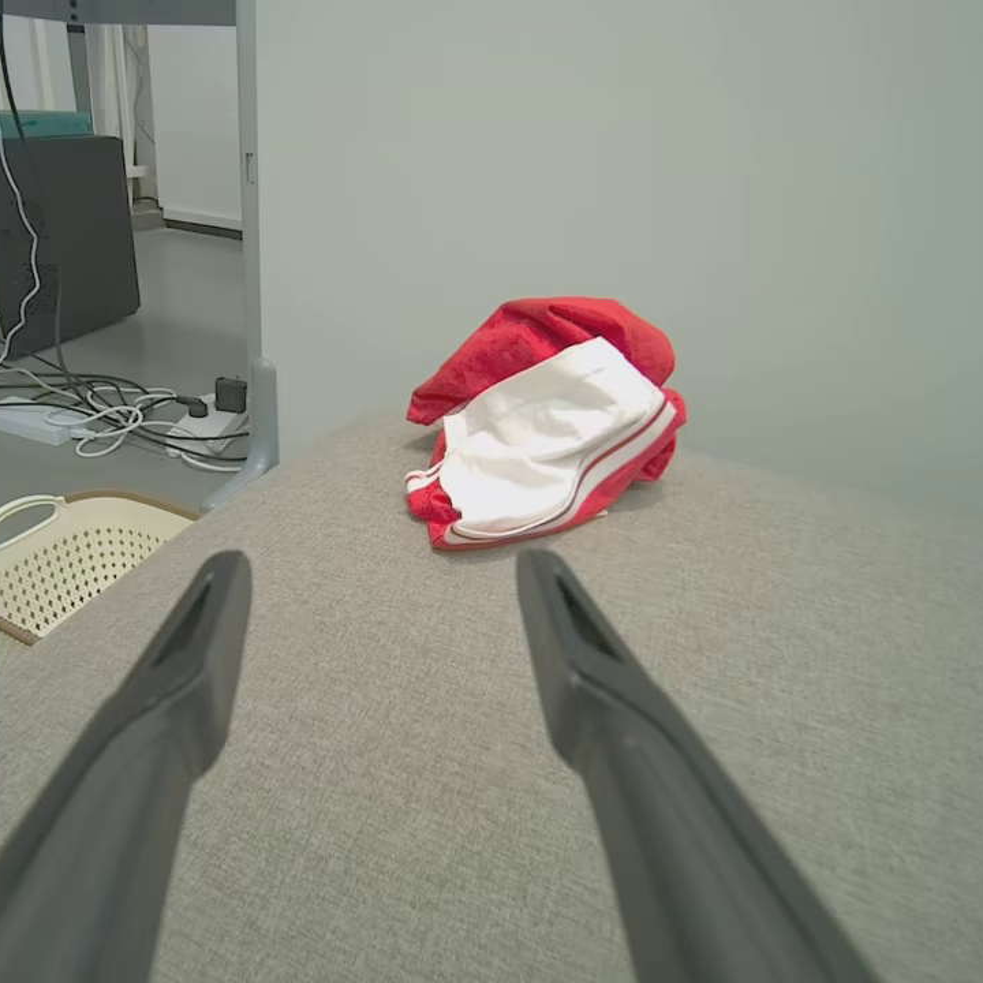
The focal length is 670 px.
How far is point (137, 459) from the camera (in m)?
1.25
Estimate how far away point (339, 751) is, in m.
0.25
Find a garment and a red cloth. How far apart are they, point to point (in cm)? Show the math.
Garment: at (548, 400), depth ≈ 36.6 cm
Red cloth: at (537, 325), depth ≈ 39.2 cm
Gap in the image plane ≈ 4.9 cm
Depth gap = 39.2 - 36.6 = 2.6 cm
Total distance = sqrt(gap in the image plane^2 + depth gap^2) = sqrt(4.9^2 + 2.6^2) = 5.5 cm
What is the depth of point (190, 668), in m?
0.08
